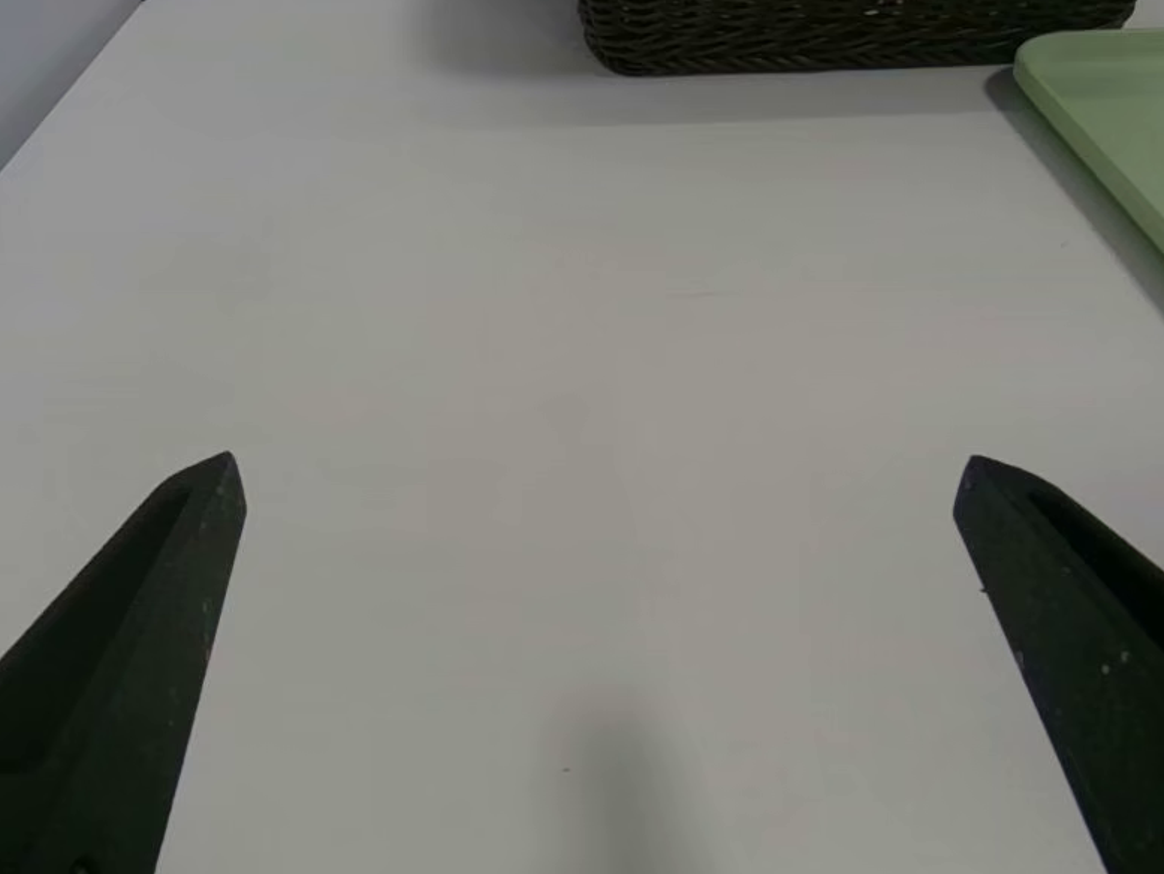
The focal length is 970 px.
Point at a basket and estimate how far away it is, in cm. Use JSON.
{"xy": [678, 20], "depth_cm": 42.0}
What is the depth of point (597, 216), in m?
0.354
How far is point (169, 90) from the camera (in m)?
0.458
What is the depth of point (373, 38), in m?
0.494
